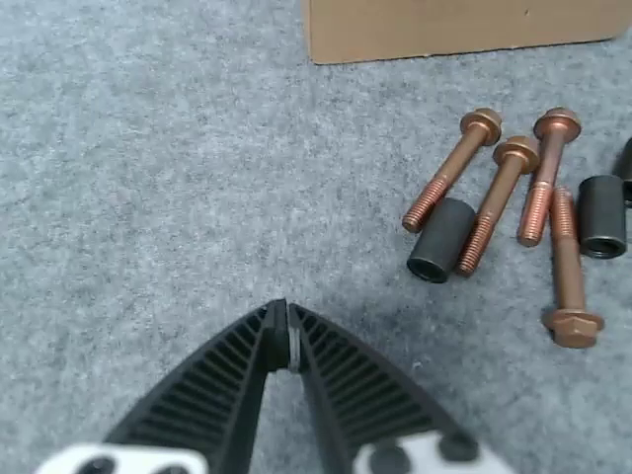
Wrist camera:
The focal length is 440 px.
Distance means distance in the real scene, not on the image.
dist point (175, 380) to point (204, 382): 0.6 centimeters
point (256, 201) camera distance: 21.1 centimeters
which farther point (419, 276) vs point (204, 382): point (419, 276)
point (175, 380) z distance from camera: 9.0 centimeters
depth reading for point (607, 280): 19.1 centimeters
